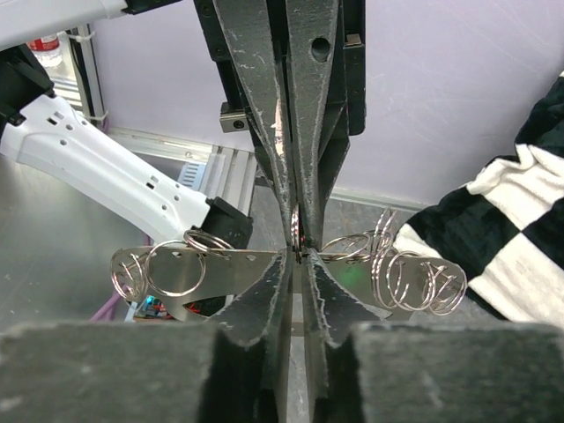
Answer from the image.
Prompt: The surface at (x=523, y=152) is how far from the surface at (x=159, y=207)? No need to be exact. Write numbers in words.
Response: Twenty inches.

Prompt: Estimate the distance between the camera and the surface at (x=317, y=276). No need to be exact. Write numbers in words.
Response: Four inches.

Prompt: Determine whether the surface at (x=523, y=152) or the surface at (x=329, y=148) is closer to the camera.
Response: The surface at (x=329, y=148).

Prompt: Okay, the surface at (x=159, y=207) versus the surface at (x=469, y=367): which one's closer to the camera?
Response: The surface at (x=469, y=367).

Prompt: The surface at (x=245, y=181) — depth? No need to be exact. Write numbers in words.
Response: Twenty-seven inches.

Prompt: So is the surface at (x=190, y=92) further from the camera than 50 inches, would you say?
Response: Nope.

